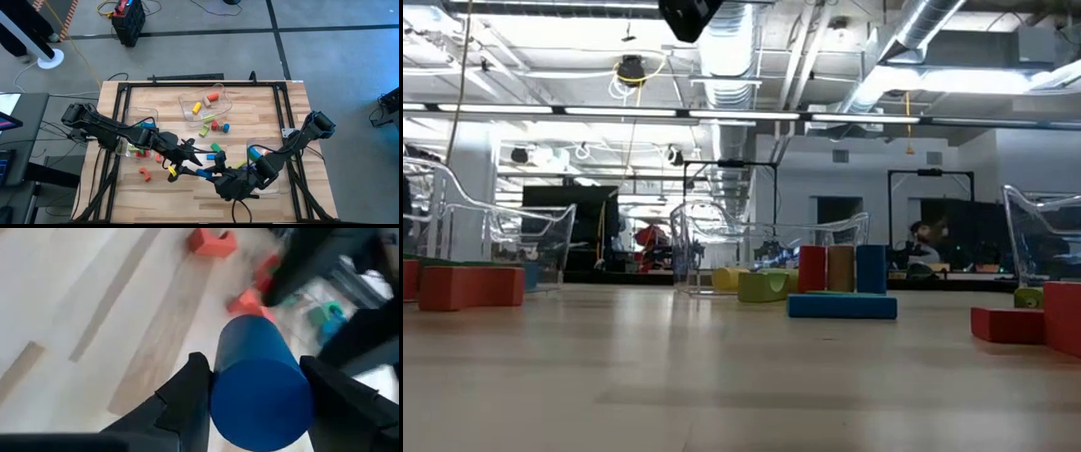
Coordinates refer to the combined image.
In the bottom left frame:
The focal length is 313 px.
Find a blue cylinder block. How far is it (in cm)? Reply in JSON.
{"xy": [258, 384], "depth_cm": 8.7}
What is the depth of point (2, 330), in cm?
25.9
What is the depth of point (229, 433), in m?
0.090
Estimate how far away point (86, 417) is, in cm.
27.3
